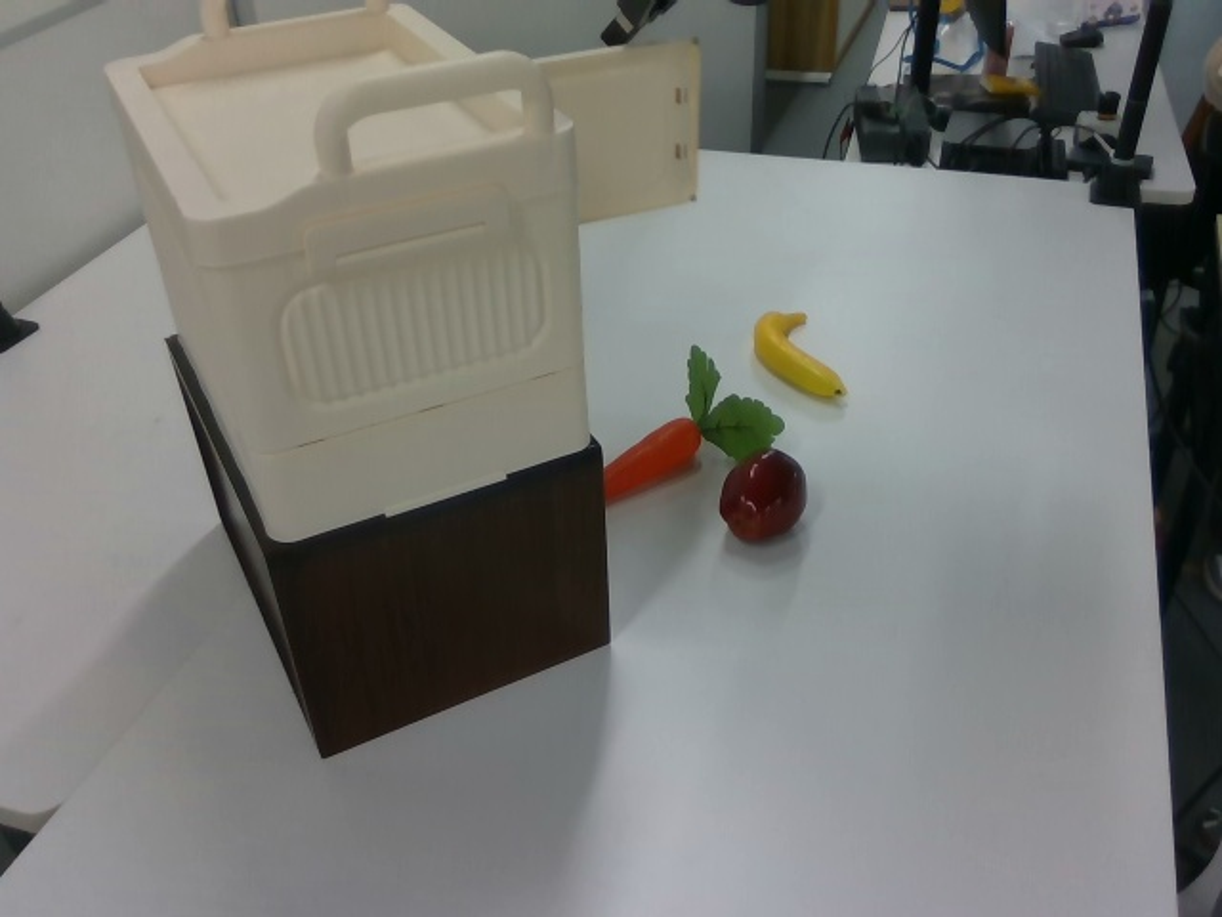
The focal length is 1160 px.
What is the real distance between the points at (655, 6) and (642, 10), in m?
0.031
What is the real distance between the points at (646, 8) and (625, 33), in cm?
6.1
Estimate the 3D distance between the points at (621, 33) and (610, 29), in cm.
1.2
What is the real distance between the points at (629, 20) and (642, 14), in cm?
4.2
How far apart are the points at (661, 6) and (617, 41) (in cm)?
5.6
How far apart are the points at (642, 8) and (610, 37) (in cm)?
7.0
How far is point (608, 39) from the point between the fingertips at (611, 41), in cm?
0.8
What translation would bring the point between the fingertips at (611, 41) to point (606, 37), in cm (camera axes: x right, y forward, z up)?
-0.5, -0.7, 0.1
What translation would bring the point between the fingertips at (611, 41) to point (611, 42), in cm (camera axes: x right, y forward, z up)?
0.0, -1.2, -0.6
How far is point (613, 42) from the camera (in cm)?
105.9
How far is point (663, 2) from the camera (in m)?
1.015
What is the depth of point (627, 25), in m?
1.044
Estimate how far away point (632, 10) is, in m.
1.016
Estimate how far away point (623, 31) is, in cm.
104.8
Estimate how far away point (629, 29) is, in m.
1.047
